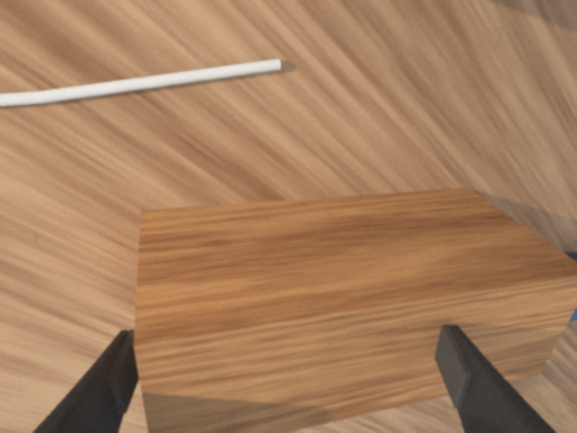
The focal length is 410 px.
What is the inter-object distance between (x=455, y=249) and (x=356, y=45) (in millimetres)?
86

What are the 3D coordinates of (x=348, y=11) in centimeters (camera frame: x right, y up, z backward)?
(2.2, 7.4, -14.7)

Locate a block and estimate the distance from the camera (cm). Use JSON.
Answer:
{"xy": [334, 306], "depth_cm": 12.2}

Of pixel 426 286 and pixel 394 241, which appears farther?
pixel 394 241

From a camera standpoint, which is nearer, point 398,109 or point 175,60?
point 175,60

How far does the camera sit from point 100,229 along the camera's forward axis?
16.2cm

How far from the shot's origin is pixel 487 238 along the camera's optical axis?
162 millimetres

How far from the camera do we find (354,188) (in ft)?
0.61

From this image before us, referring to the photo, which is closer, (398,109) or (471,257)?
(471,257)

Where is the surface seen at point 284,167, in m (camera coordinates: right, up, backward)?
(-0.002, 0.021, -0.171)

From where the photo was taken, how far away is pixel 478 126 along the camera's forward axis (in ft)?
0.62

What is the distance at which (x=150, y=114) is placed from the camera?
0.477ft

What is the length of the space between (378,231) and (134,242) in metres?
0.10

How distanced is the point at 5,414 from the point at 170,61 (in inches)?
7.28

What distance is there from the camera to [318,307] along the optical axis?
0.12 meters

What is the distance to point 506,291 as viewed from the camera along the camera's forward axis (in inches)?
5.37

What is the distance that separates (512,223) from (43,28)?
0.19m

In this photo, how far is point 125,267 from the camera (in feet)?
0.57
